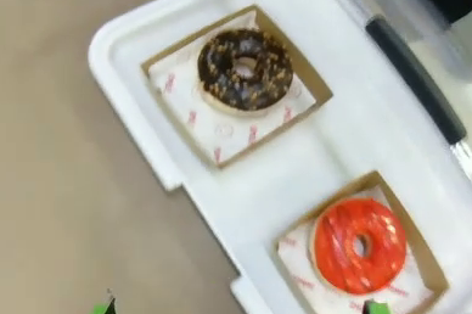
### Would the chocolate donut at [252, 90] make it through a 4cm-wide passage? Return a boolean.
False

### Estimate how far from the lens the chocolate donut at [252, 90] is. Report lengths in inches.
About 15.8in.

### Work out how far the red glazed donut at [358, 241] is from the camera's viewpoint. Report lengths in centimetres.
About 40.0cm.

